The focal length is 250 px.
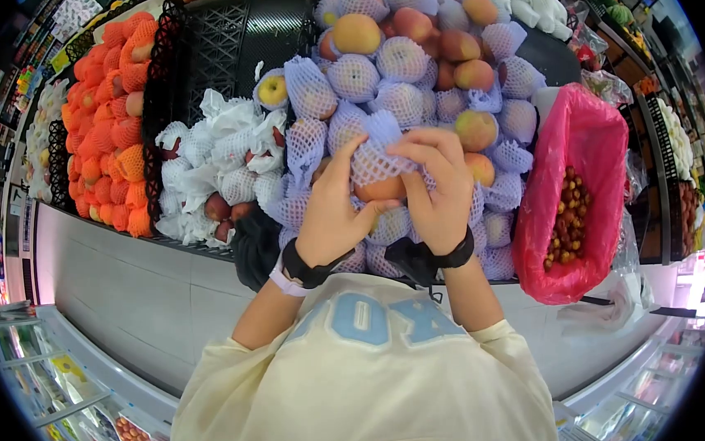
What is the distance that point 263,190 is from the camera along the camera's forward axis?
45.9 centimetres

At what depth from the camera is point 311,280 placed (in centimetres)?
27.7

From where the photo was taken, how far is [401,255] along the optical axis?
27.0 centimetres

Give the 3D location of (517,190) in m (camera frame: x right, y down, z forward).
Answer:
(0.272, -0.044, 0.349)

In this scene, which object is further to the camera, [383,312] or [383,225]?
[383,225]

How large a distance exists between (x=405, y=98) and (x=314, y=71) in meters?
0.147

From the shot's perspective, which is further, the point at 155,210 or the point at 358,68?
the point at 155,210

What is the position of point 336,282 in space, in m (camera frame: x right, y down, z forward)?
(-0.022, 0.089, 0.357)

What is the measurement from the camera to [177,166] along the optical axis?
460mm

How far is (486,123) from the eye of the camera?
0.368 meters

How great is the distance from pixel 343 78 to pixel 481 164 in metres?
0.270

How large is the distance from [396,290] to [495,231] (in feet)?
0.787

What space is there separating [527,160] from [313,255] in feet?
1.237

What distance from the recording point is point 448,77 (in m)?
0.402

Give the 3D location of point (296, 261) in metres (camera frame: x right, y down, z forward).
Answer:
(-0.061, 0.045, 0.267)

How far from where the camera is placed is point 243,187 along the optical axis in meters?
0.476

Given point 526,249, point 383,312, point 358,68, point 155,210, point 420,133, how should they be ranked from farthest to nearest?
point 155,210 → point 526,249 → point 358,68 → point 383,312 → point 420,133

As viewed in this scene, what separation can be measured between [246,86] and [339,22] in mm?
273

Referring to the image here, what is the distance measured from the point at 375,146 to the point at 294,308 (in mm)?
217

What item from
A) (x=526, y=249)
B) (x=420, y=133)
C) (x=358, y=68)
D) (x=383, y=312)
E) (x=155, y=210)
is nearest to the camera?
(x=420, y=133)

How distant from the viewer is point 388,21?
0.349 metres

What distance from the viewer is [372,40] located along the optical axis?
32.6 cm
